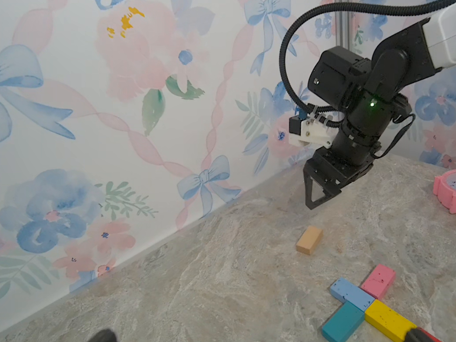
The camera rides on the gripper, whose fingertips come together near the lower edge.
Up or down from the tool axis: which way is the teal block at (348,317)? down
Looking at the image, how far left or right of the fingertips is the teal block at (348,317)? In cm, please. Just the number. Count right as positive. 12.1
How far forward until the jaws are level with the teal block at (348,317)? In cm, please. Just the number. 22.0
